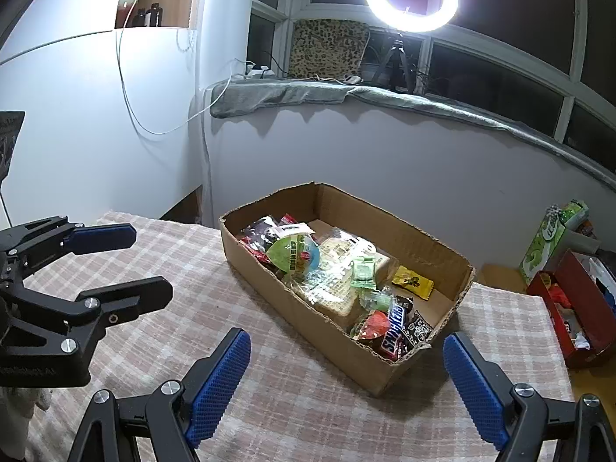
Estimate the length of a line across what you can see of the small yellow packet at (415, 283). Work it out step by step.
Physical span ≈ 4.8 cm
Edges: (395, 273), (431, 291)
Span in pixels = √((431 − 395)² + (291 − 273)²) = 40 px
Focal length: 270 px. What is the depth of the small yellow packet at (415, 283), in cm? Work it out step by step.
Depth = focal length × physical span / span in pixels = 270 × 4.8 / 40 = 32.4 cm
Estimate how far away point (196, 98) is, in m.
0.601
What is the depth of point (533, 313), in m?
0.302
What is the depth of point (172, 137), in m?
0.572
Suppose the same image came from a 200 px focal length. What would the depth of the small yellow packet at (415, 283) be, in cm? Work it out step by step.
Depth = focal length × physical span / span in pixels = 200 × 4.8 / 40 = 24.0 cm
